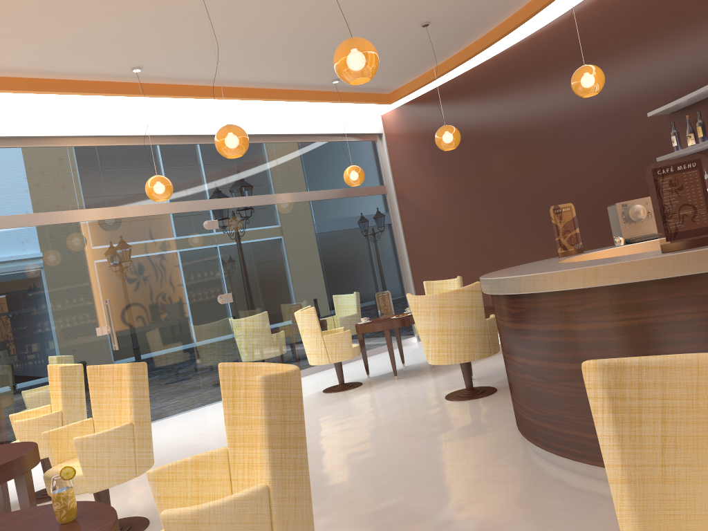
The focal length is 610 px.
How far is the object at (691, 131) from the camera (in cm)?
565.5
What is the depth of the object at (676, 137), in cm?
583.1
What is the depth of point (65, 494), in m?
1.913
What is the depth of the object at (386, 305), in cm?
755.2
